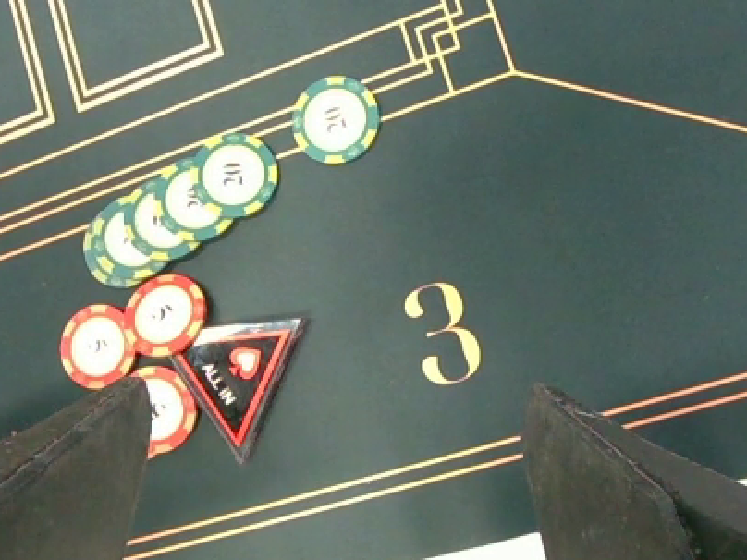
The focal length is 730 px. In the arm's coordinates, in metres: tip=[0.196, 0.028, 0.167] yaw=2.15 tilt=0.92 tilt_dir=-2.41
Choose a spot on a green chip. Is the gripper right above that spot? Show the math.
Green chip: pixel (335, 117)
Where the gripper would land: (418, 360)
Error right in the picture: about -0.037 m
Error up in the picture: about 0.109 m
Picture right, in the arm's axes = (cos(yaw), sin(yaw)) = (cos(2.15), sin(2.15)) = (-0.547, 0.837)
Picture up, in the arm's axes = (-sin(yaw), cos(yaw)) = (-0.837, -0.547)
Move = error right * picture right + error up * picture up = -0.037 * (-0.547, 0.837) + 0.109 * (-0.837, -0.547) = (-0.071, -0.091) m
New position = tip + move = (0.196, 0.028) + (-0.071, -0.091) = (0.125, -0.063) m
Distance to move = sqrt((-0.071)^2 + (-0.091)^2) = 0.115 m
Lined up (within 0.02 m)? 0.115 >= 0.02, so no
